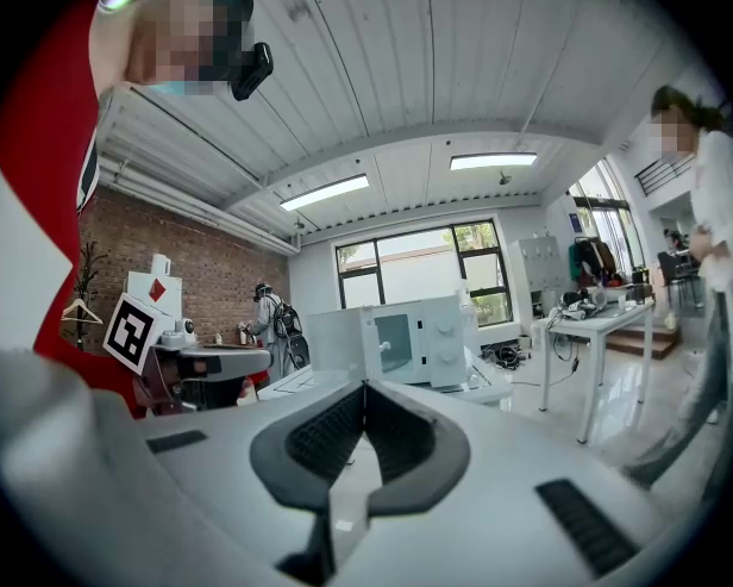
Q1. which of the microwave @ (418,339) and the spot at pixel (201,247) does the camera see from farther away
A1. spot at pixel (201,247)

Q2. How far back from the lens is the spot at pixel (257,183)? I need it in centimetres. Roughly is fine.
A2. 182

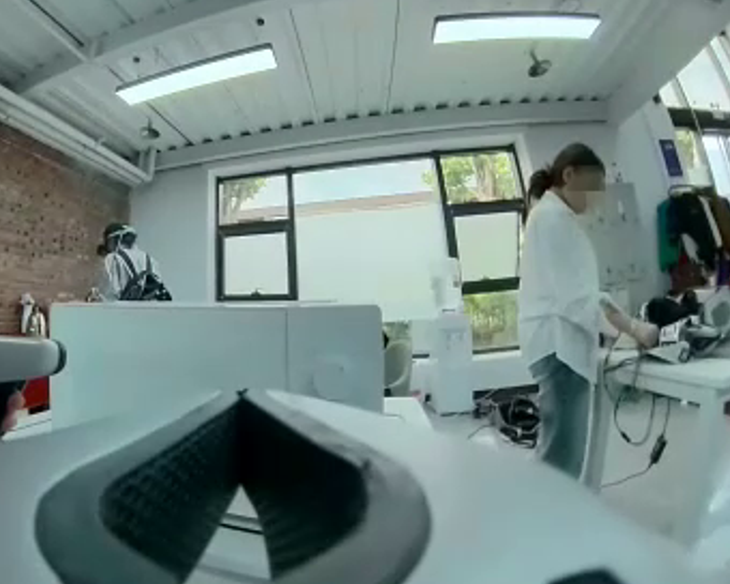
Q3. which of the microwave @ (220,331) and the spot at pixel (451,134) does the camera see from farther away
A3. spot at pixel (451,134)

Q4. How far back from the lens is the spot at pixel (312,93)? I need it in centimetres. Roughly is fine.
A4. 258

